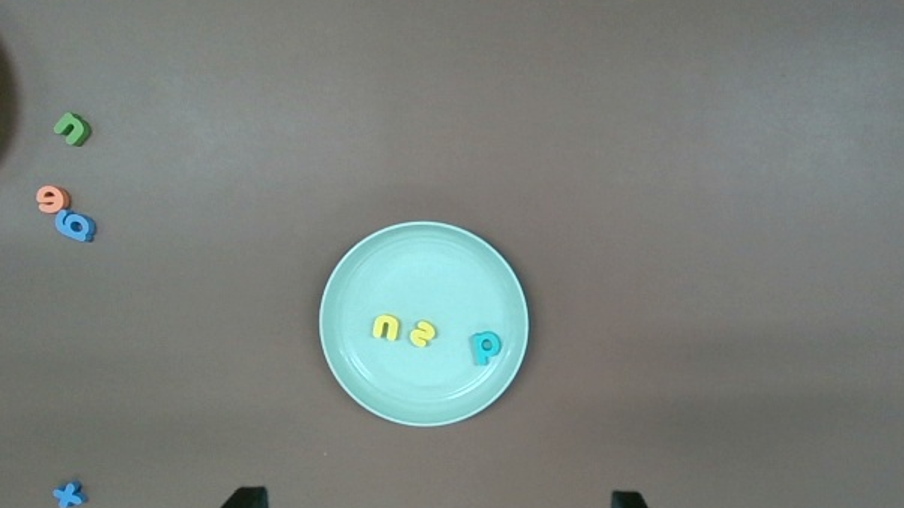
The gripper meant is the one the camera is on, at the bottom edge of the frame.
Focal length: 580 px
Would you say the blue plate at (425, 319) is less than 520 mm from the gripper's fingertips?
yes

